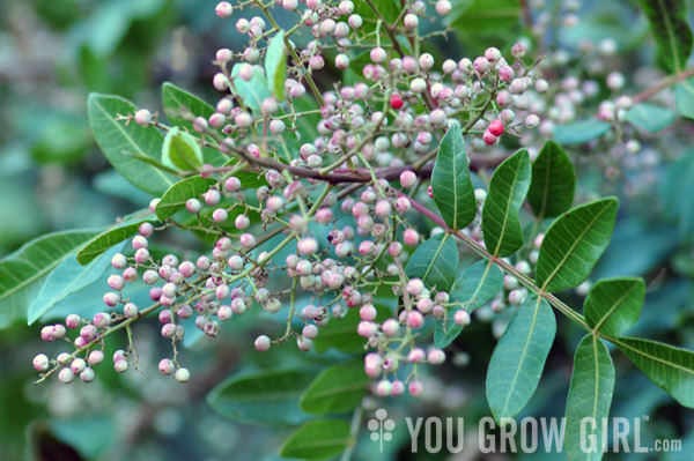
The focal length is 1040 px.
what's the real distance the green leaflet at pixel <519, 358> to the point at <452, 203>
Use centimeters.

6 centimeters

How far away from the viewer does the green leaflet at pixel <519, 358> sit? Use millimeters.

351 millimeters

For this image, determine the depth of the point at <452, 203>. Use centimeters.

36 centimeters

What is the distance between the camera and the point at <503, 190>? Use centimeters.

35 centimeters

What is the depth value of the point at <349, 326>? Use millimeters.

450 millimeters

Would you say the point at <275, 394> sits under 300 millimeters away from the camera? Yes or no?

no

